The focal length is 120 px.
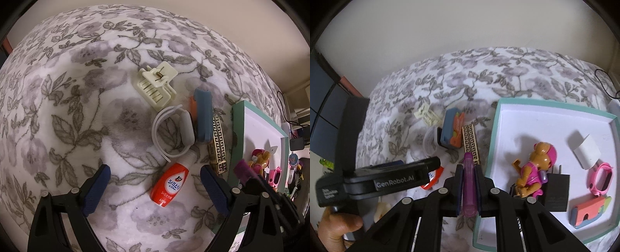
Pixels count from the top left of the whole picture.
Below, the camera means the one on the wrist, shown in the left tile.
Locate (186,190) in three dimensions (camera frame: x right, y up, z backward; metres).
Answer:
(0.041, -0.073, -0.138)

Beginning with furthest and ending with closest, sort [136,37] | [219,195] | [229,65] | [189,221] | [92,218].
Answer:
[229,65] > [136,37] > [189,221] > [92,218] > [219,195]

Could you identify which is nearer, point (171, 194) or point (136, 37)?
point (171, 194)

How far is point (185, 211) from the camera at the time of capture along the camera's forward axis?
132mm

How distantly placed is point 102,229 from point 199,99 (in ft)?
0.674

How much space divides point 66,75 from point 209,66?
25.1 cm

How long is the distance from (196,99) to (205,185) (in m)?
0.094

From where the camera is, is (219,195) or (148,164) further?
(148,164)

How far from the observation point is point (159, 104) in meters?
0.136

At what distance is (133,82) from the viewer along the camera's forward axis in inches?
5.89

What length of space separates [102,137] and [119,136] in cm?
2.1

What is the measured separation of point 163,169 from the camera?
137mm

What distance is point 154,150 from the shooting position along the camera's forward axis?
0.456 ft

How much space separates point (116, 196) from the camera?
0.396ft

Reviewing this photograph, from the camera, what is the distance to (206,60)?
183mm

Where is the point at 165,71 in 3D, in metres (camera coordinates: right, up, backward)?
(0.012, 0.065, -0.114)

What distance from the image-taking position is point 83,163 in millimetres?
120
